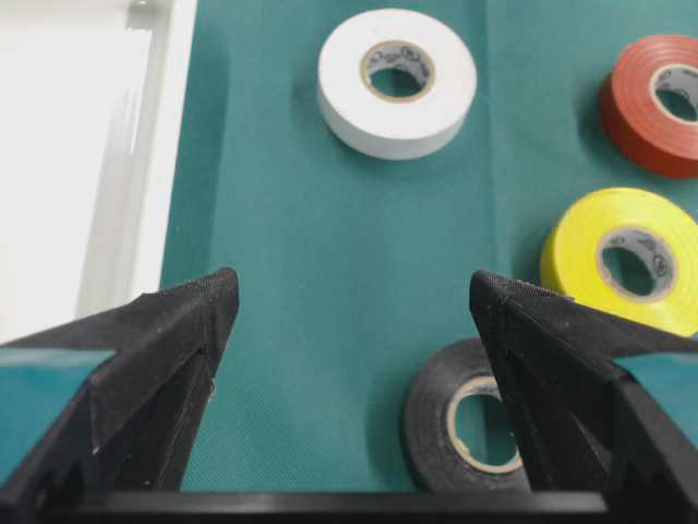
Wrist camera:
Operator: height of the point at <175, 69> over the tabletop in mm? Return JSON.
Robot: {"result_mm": 39}
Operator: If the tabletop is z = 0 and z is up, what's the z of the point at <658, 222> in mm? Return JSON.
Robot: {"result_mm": 19}
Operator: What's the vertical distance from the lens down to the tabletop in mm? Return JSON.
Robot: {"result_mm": 284}
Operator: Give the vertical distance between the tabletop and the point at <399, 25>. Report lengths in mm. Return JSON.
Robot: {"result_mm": 18}
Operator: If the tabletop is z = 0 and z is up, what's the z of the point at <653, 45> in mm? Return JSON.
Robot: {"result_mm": 19}
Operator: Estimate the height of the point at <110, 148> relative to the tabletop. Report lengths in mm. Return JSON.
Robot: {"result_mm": 0}
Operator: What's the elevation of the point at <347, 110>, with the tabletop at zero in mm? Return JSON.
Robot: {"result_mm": 17}
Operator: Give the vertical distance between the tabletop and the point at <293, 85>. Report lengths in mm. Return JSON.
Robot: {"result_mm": 0}
